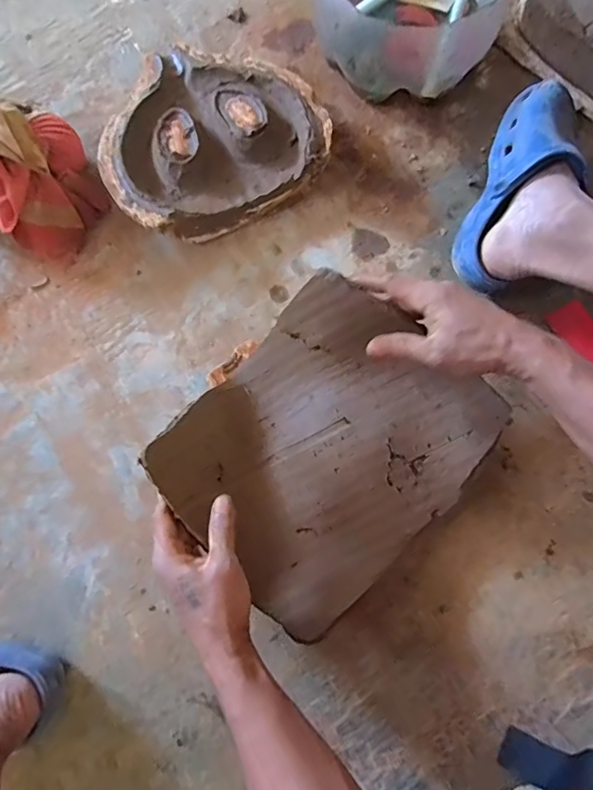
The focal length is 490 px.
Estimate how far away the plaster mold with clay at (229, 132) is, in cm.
62.8
